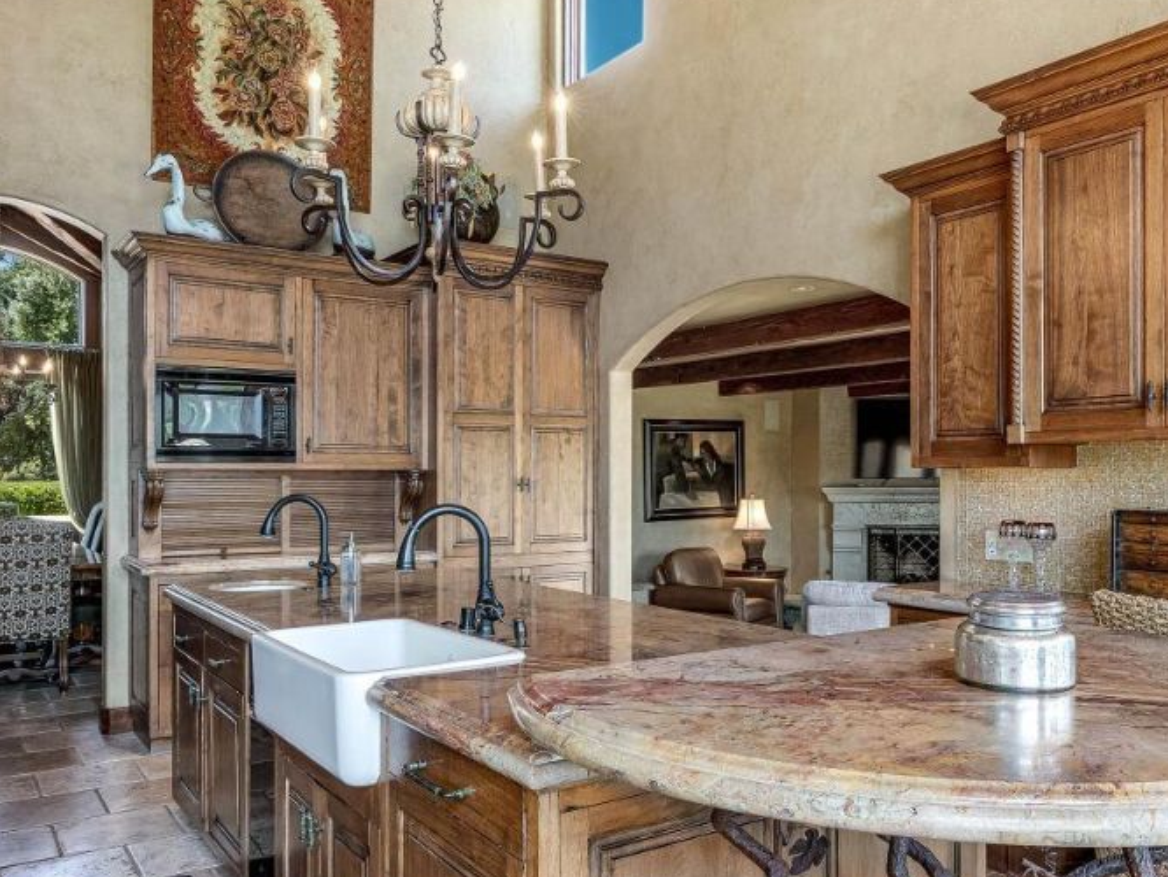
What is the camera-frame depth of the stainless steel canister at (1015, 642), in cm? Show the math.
Edge pixels: (954, 643), (1076, 643)
Physical span parallel to the image plane ≈ 17.2 cm
Span in pixels = 1076 - 954 = 122 px
Focal length ≈ 1000 px
Depth = focal length * physical span / span in pixels = 1000 * 17.2 / 122 = 141.0 cm
